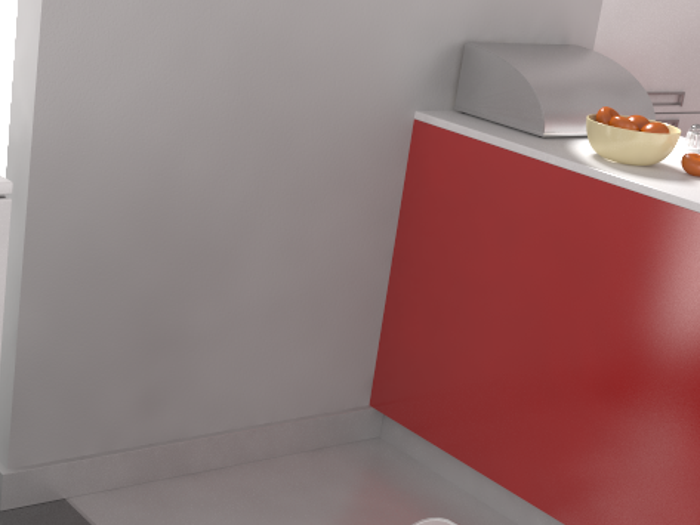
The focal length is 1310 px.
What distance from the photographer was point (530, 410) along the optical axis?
10.0 feet

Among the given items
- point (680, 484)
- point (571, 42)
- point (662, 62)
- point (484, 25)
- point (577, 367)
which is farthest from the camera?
point (662, 62)

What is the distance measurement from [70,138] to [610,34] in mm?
1637

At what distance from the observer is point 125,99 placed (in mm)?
2727

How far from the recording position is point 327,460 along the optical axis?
333 cm

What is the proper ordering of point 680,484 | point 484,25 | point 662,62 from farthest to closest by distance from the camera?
1. point 662,62
2. point 484,25
3. point 680,484

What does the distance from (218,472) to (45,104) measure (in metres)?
1.05

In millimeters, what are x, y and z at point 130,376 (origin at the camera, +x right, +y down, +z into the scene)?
(-498, 260, 2961)

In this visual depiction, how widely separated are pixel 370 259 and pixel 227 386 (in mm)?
493

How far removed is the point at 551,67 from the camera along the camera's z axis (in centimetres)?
325

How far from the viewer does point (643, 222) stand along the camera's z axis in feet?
9.09

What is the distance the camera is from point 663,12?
12.3 ft

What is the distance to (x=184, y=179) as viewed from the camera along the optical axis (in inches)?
114

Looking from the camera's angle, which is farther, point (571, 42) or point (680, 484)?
point (571, 42)

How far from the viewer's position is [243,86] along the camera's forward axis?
2.91 meters

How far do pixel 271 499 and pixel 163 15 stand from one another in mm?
1152

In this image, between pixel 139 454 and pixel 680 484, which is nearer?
pixel 680 484

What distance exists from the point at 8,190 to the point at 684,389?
56.2 inches

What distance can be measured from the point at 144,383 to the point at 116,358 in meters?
0.11

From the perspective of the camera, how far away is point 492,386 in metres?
3.14

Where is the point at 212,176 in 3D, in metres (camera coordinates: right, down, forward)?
(-0.31, -0.19, 2.93)

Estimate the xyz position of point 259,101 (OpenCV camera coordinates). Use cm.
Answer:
(-20, -36, 295)

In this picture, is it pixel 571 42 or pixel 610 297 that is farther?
pixel 571 42
